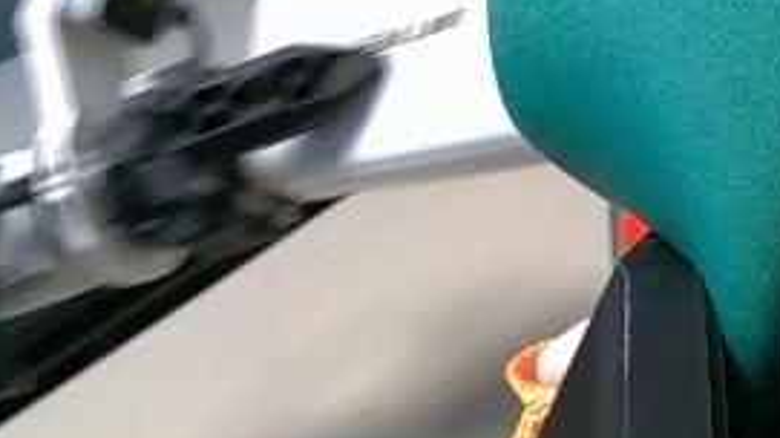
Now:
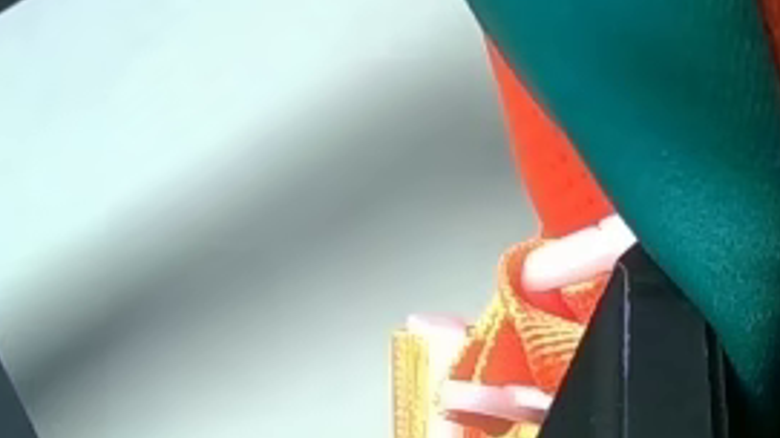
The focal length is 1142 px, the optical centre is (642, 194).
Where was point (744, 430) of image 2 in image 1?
on the gripper
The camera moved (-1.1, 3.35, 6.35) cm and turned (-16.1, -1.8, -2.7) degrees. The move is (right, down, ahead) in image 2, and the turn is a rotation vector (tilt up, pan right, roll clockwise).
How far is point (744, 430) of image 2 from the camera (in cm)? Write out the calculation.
Same point in image 1: it moves with the camera, so can't triangulate
Depth by eye: about 10.0 cm
